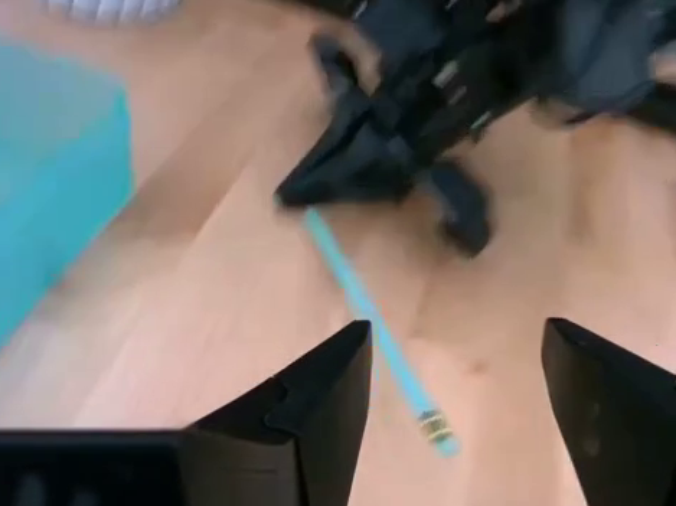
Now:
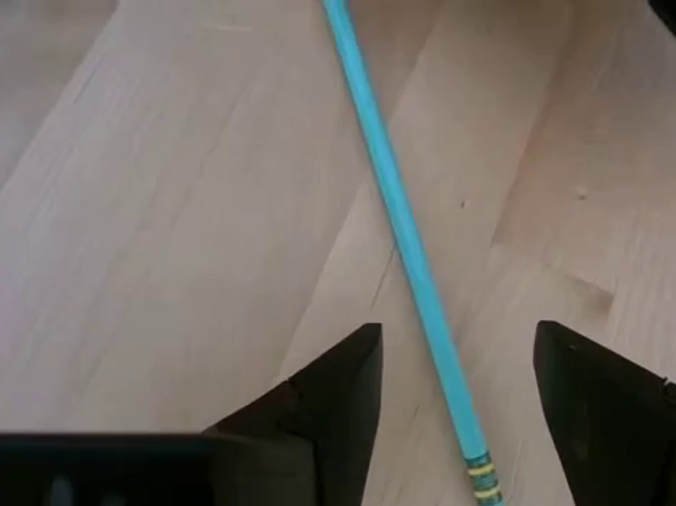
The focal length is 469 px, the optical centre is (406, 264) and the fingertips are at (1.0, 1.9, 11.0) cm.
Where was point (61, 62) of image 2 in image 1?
[169, 263]
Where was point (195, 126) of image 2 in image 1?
[239, 289]
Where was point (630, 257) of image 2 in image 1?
[492, 341]
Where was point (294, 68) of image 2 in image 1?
[293, 259]
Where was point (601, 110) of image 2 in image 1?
[464, 268]
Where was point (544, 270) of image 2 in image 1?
[444, 351]
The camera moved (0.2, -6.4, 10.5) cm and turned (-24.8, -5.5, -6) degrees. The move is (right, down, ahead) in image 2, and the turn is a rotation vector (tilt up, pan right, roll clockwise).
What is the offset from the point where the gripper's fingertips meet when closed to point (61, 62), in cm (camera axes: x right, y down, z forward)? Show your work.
In image 1: (169, 263)
Lens distortion: small
With the camera's turn undone = (169, 263) rotated by (24.8, 5.5, 6) degrees = (213, 26)
Disparity in x = 213 − 61 = 152 px
Pixels from centre = 213 − 406 = -193 px
Depth = (focal length × move right − pixels from centre × move ahead) ÷ disparity = (469 × 0.2 − (-193) × 10.5) ÷ 152 = (93.8 − (-2026.5)) ÷ 152 = 2120.3 ÷ 152 = 13.9 cm
Right of the camera ≈ -10.4 cm
Down from the camera ≈ -6.1 cm
From the fingertips = (right, down, depth) − fingertips = (-10.4, -6.1, 13.9) − (1.0, 1.9, 11.0) = (-11.4, -8.0, 2.9) cm
Between the fingers? no
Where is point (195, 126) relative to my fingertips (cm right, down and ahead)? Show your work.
In image 1: (239, 289)
Lens distortion: small
With the camera's turn undone = (239, 289) rotated by (24.8, 5.5, 6) degrees = (287, 63)
Disparity in x = 287 − 195 = 92 px
Pixels from centre = 287 − 406 = -119 px
Depth = (focal length × move right − pixels from centre × move ahead) ÷ disparity = (469 × 0.2 − (-119) × 10.5) ÷ 92 = (93.8 − (-1249.5)) ÷ 92 = 1343.3 ÷ 92 = 14.6 cm
Right of the camera = (x − centre x) × depth ÷ focal length = (195 − 406) × 14.6 ÷ 469 = -6.6 cm
Down from the camera = (y − centre y) × depth ÷ focal length = (126 − 264) × 14.6 ÷ 469 = -4.3 cm
From the fingertips = (right, down, depth) − fingertips = (-6.6, -4.3, 14.6) − (1.0, 1.9, 11.0) = (-7.6, -6.2, 3.6) cm
Between the fingers? no
